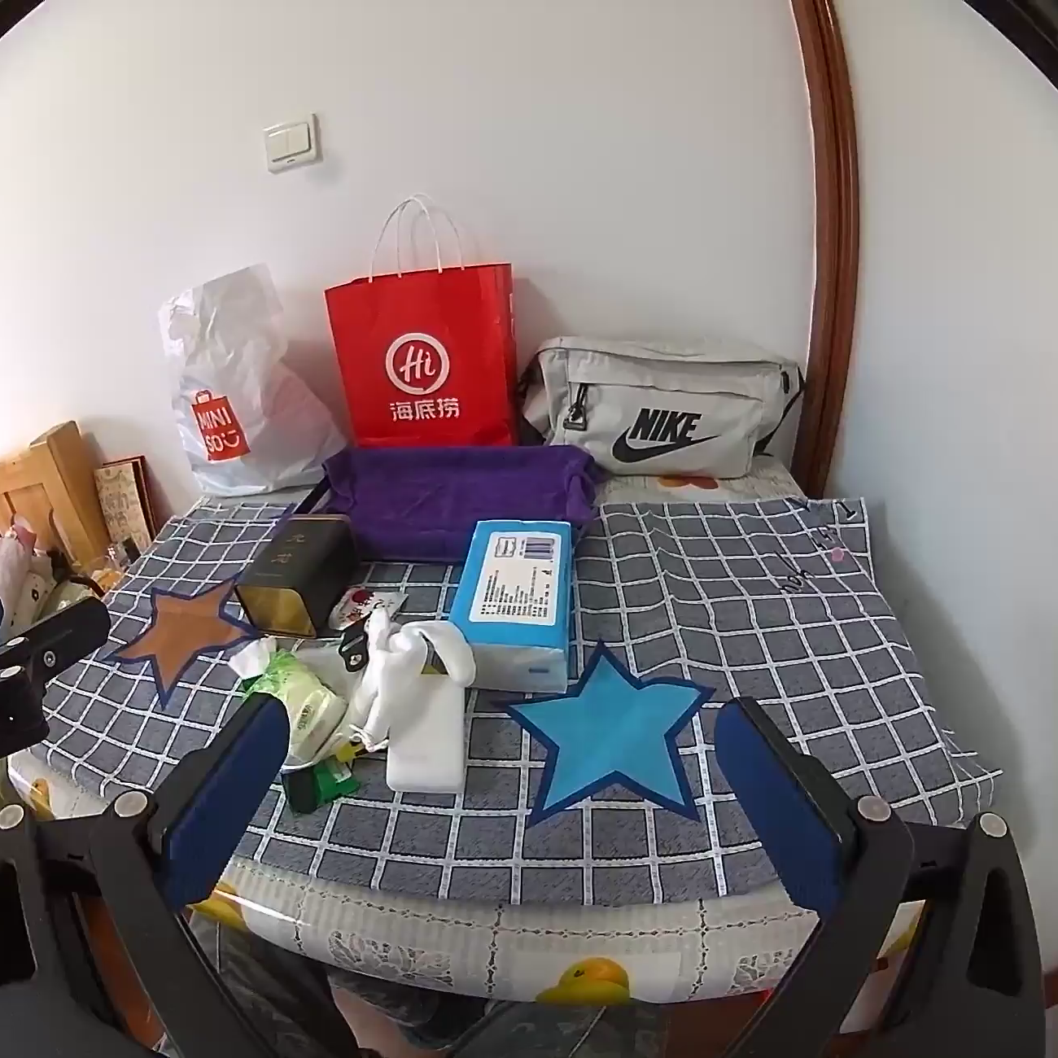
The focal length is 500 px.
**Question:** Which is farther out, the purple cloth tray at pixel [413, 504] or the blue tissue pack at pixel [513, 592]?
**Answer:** the purple cloth tray

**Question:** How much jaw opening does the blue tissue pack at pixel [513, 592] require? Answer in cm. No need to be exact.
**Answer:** 9 cm

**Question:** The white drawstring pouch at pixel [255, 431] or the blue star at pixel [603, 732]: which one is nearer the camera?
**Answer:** the blue star

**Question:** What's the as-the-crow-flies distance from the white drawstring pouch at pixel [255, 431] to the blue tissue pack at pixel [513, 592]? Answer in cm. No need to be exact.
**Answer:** 43 cm

